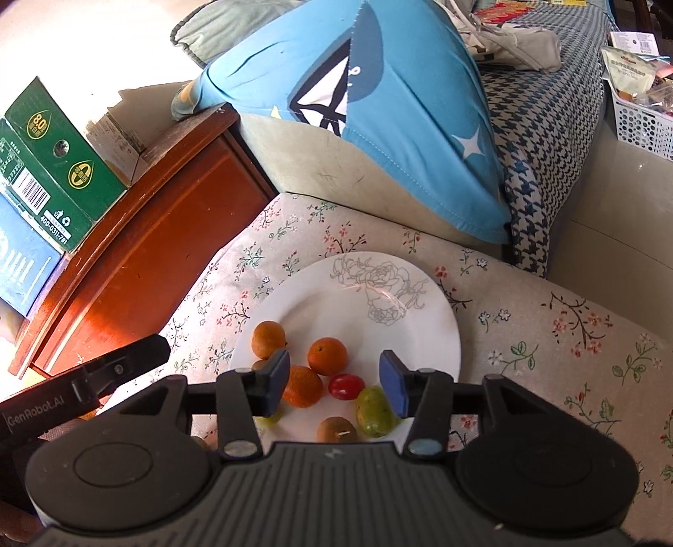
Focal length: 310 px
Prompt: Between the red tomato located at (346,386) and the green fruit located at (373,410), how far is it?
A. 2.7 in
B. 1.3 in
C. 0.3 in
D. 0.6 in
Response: B.

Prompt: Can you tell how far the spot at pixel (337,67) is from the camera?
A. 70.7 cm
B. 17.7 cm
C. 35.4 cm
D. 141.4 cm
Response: B.

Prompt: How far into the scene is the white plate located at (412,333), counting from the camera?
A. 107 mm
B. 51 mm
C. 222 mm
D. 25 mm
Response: C.

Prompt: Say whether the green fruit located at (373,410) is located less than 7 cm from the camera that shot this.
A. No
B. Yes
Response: A.

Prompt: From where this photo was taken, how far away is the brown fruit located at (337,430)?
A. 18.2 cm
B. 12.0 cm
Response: A.

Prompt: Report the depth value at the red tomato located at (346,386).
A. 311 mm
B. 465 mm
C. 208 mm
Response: C.

